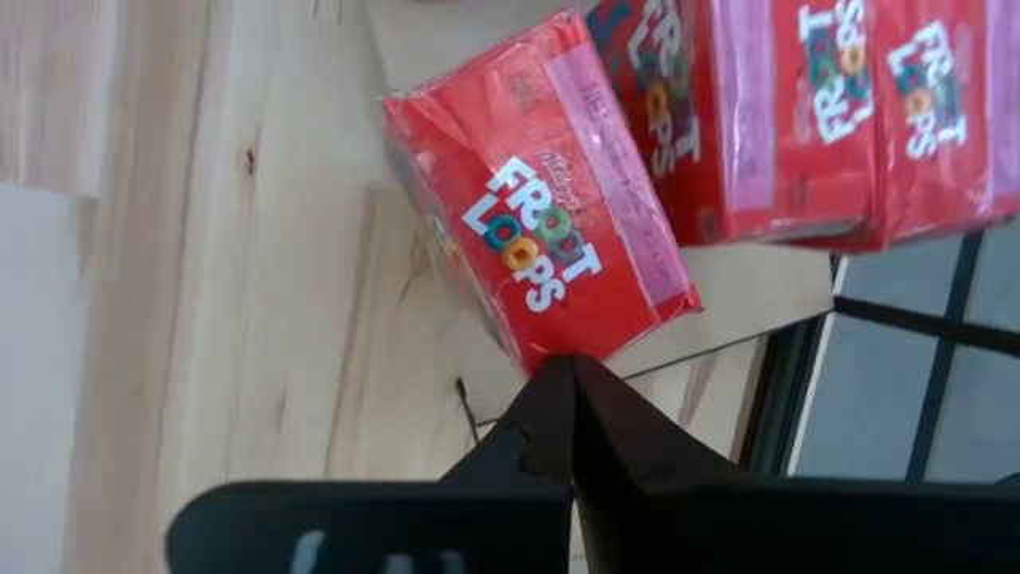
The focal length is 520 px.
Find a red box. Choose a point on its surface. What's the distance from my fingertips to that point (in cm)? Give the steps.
Where the fingertips would meet: at (561, 377), depth ≈ 10.9 cm
Red box: at (542, 188), depth ≈ 9.9 cm
Ahead = object depth - fingertip depth = 9.9 - 10.9 = -1.0 cm
Right of the fingertips ≈ -0.5 cm
Down from the fingertips ≈ -3.8 cm
Straight-line distance = sqrt(ahead^2 + right^2 + down^2) = sqrt((-1.0)^2 + (-0.5)^2 + (-3.8)^2) = 4.0 cm
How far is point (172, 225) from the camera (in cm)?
22.6
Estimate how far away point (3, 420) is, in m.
0.219
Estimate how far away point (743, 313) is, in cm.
26.3
